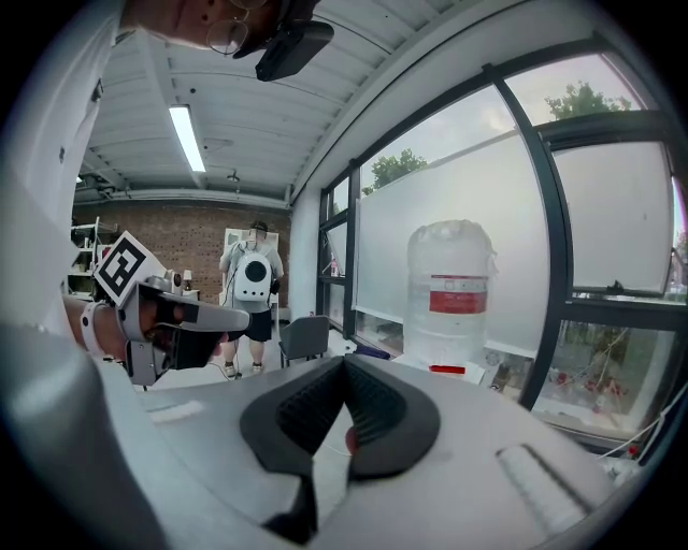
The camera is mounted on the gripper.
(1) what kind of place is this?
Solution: it's an indoor room with a white ceiling, a brick wall at the back and big dark-framed windows.
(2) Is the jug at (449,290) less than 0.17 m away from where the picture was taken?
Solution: no
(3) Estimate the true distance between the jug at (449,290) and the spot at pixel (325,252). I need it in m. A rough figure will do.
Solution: 2.3
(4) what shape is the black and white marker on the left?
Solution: square
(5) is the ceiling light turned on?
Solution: yes, it's on
